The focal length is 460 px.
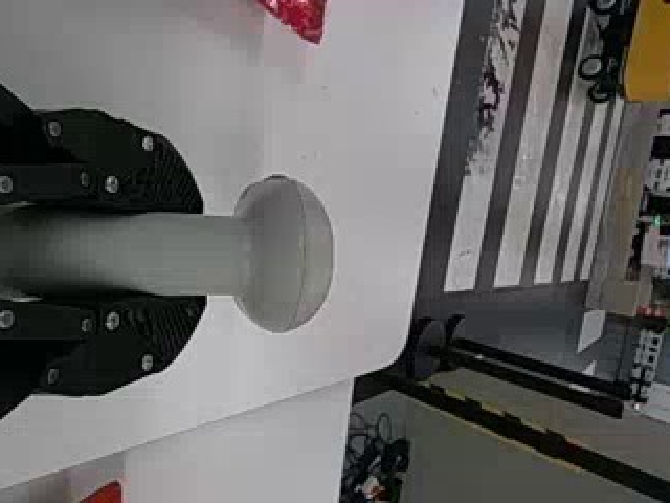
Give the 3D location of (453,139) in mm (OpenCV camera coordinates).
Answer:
(567, -537, 2160)

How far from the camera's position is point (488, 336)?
120.54 inches

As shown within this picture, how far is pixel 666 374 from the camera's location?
35.963 feet

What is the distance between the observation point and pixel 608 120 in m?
4.78

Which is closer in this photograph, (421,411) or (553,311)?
(421,411)

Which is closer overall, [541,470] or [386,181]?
[386,181]

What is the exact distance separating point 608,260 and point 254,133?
6731 mm

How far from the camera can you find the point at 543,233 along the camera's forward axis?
3620mm

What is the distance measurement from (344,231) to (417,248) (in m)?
0.15

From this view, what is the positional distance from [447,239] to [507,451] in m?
1.01

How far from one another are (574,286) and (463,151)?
3421 mm

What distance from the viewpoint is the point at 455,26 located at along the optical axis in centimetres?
51.8

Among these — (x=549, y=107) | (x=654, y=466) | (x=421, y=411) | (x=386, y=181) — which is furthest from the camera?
(x=549, y=107)

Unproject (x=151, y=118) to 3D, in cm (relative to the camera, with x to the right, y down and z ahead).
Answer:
(-10.8, -7.8, 26.9)

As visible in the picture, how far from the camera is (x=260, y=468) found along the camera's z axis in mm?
444

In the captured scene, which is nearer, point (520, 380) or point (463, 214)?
point (520, 380)

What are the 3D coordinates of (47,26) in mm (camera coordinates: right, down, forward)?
(-139, -109, 222)

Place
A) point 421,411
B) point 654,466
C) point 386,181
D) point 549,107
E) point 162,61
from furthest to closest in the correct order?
point 549,107 > point 421,411 > point 654,466 > point 386,181 > point 162,61

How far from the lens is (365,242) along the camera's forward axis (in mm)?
457

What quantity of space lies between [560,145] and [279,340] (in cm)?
374.7

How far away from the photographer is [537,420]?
204.6 centimetres

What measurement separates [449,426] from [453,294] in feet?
2.28

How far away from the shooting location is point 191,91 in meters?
0.28
